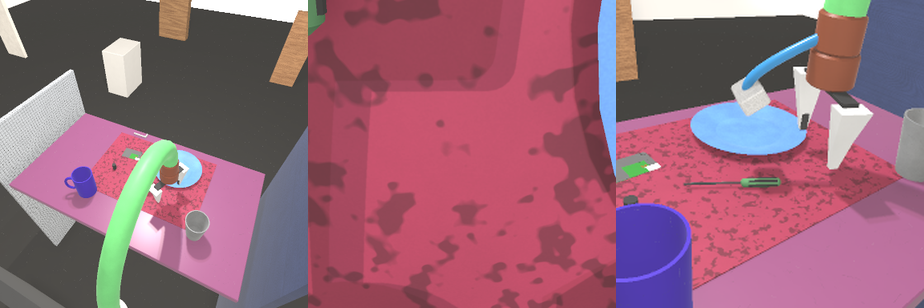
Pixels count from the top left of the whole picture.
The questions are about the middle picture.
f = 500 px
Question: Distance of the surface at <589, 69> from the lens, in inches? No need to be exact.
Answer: about 5 in

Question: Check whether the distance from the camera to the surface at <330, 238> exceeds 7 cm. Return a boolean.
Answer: true

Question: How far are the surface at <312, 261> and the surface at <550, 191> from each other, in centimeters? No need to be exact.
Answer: about 8 cm

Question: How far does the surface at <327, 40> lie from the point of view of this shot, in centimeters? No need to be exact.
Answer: about 12 cm

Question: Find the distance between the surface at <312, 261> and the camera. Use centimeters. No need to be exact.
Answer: about 16 cm

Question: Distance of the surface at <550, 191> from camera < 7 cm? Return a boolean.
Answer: false

